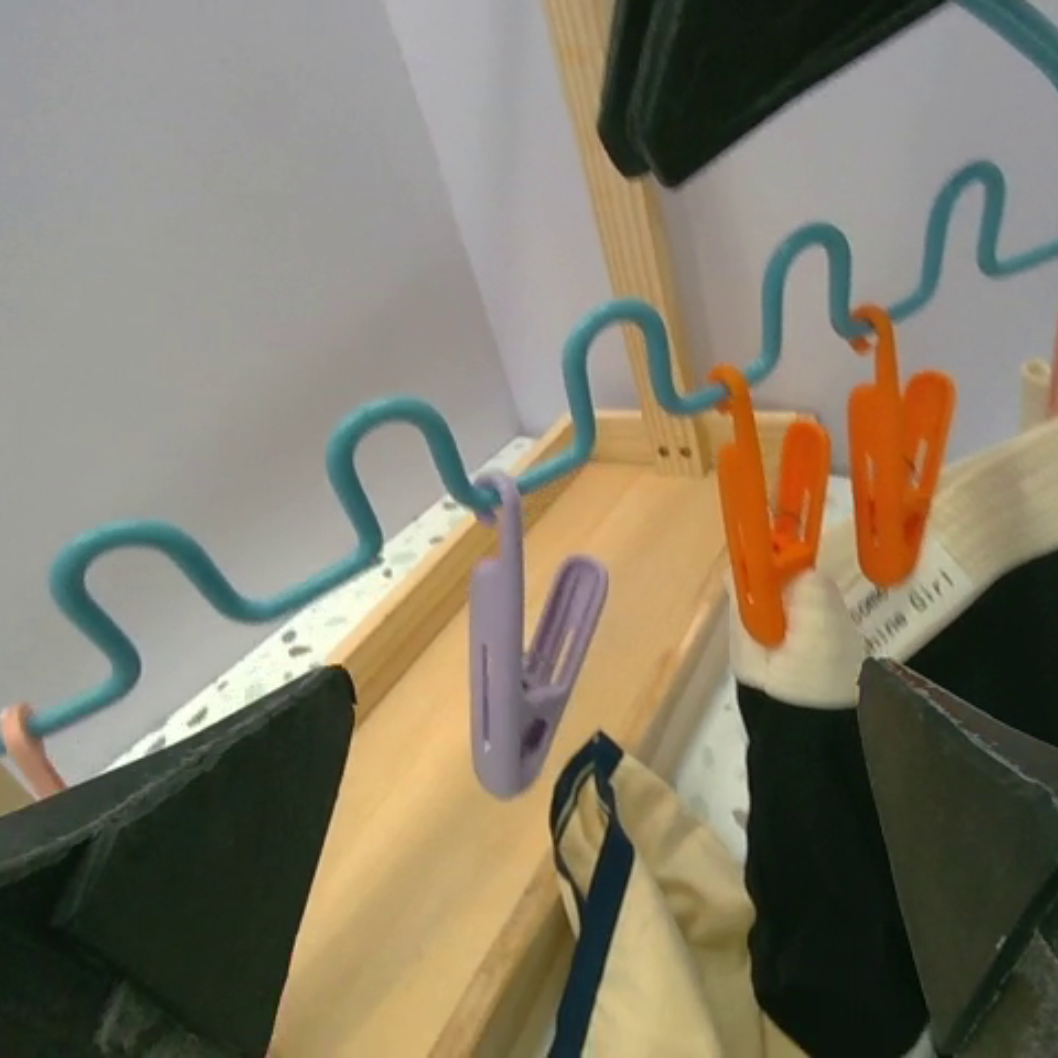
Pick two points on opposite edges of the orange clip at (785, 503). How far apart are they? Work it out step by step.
True span ≈ 2.6 cm
Opposite edges: (722, 508), (823, 501)
Span in pixels = √((823 − 722)² + (508 − 501)²) = 101 px
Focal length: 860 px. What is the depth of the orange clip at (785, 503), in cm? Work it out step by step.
Distance from the camera = focal length × true span / span in pixels = 860 × 2.6 / 101 = 22.1 cm
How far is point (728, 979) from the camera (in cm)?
35.8
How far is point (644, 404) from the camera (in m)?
0.721
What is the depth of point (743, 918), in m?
0.368
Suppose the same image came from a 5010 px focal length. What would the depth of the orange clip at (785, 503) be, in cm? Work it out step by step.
Distance from the camera = focal length × true span / span in pixels = 5010 × 2.6 / 101 = 129.0 cm
